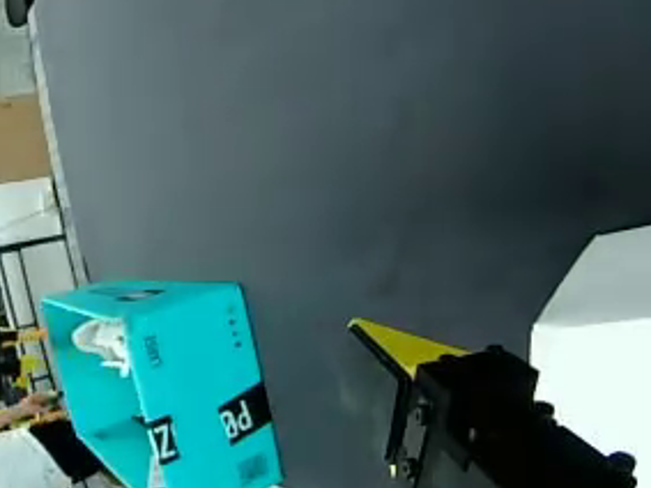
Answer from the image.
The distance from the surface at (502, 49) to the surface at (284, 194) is 0.262 m.
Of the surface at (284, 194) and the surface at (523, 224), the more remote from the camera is the surface at (284, 194).
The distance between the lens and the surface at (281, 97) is 0.451 m.
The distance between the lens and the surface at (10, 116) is 2.069 m.
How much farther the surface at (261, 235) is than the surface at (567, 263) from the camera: 0.218 m.
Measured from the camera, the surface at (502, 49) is 0.300 m away.
